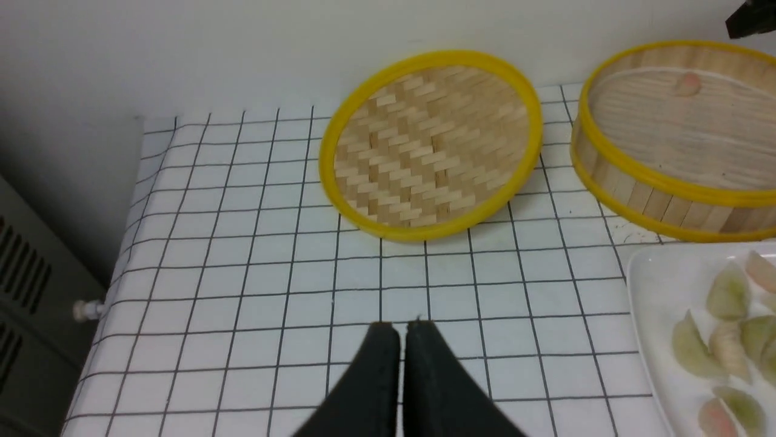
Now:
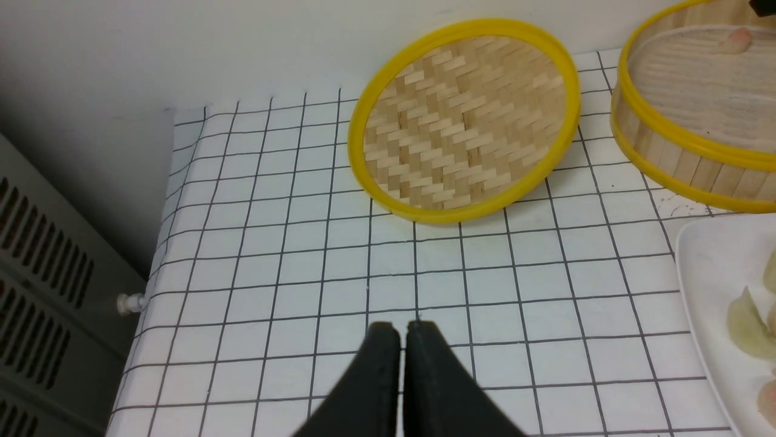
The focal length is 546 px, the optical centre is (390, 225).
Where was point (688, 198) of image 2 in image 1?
[640, 226]
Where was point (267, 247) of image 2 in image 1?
[233, 258]
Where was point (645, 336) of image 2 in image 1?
[596, 355]
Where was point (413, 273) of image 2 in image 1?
[378, 288]
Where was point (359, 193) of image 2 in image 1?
[328, 209]
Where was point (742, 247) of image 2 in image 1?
[687, 274]
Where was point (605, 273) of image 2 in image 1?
[560, 294]
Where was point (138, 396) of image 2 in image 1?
[94, 404]
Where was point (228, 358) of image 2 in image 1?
[189, 368]
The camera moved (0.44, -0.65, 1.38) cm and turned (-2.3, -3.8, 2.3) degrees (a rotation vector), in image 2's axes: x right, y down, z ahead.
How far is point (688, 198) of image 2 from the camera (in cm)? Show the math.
Match in image 1: (640, 226)
Lens distortion: small
Without the rotation = (640, 226) rotated by (2.3, 3.8, -2.3) degrees = (685, 193)
Disparity in y = 193 - 198 = -5 px, too small to triangulate
Depth ≈ 54.7 cm
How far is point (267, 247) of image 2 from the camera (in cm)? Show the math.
Match in image 1: (233, 258)
Lens distortion: small
Without the rotation = (233, 258) rotated by (2.3, 3.8, -2.3) degrees = (273, 241)
Disparity in x = 273 - 267 = 6 px, too small to triangulate
Depth ≈ 59.7 cm
